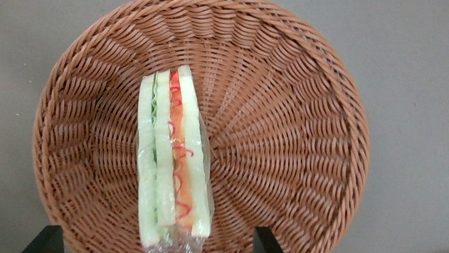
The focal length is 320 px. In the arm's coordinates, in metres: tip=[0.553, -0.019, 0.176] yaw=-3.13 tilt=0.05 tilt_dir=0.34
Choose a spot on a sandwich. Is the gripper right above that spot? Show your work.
Sandwich: at (173, 163)
Spot straight below the gripper: (170, 186)
Gap right in the image ≈ 0.001 m
Gap up in the image ≈ 0.013 m
Image right, in the arm's axes = (cos(yaw), sin(yaw)) = (cos(-3.13), sin(-3.13)) = (-1.000, -0.012)
Image up, in the arm's axes = (-sin(yaw), cos(yaw)) = (0.012, -1.000)
Move = gap right × image right + gap up × image up = 0.001 × (-1.000, -0.012) + 0.013 × (0.012, -1.000) = (-0.001, -0.013) m
Goal = tip + move = (0.553, -0.019) + (-0.001, -0.013) = (0.552, -0.032) m
Distance to move = √((-0.001)² + (-0.013)²) = 0.013 m
Lined up (within 0.02 m)? 0.013 < 0.02, so yes
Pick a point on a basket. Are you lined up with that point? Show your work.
Basket: at (291, 133)
Spot straight below the gripper: (170, 186)
Gap right in the image ≈ 0.110 m
Gap up in the image ≈ 0.018 m
Image right, in the arm's axes = (cos(yaw), sin(yaw)) = (cos(-3.13), sin(-3.13)) = (-1.000, -0.012)
Image up, in the arm's axes = (-sin(yaw), cos(yaw)) = (0.012, -1.000)
Move = gap right × image right + gap up × image up = 0.110 × (-1.000, -0.012) + 0.018 × (0.012, -1.000) = (-0.110, -0.019) m
Goal = tip + move = (0.553, -0.019) + (-0.110, -0.019) = (0.443, -0.038) m
Distance to move = √((-0.110)² + (-0.019)²) = 0.112 m
Lined up (within 0.02 m)? 0.112 ≥ 0.02, so no
